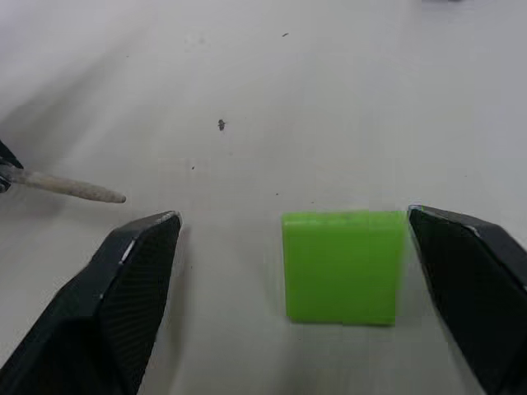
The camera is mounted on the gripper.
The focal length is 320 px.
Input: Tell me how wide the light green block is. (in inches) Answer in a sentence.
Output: Edge to edge, the light green block spans 1.2 inches.
